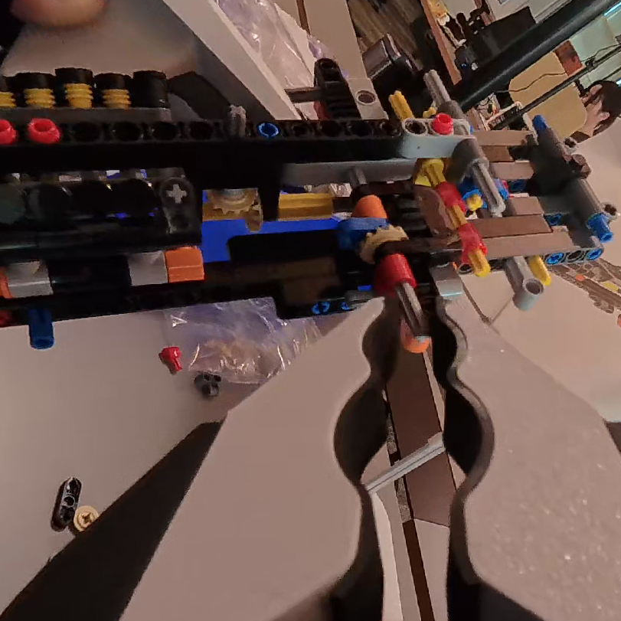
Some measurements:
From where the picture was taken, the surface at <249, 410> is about 9.8 centimeters away.
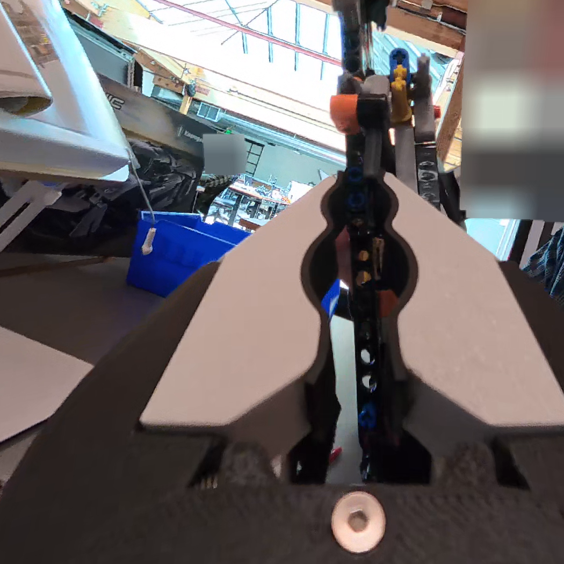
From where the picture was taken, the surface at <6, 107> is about 22.7 centimeters away.
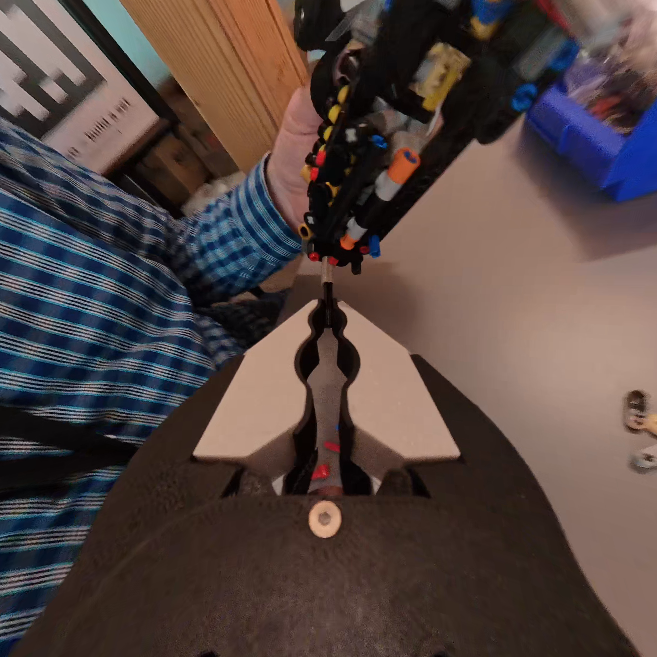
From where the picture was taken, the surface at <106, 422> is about 20.8 centimeters away.
